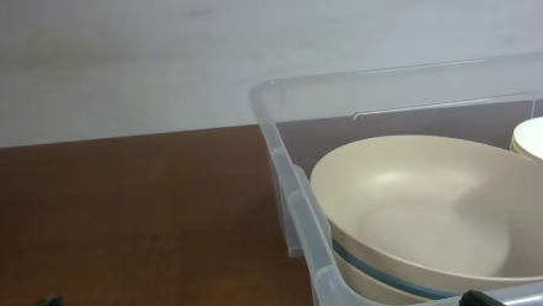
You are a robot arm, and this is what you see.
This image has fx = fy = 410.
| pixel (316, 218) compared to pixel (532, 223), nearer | pixel (316, 218) |
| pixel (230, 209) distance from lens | 428 mm |
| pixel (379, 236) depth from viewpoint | 332 mm |
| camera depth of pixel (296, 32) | 579 mm |
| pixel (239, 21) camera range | 567 mm |
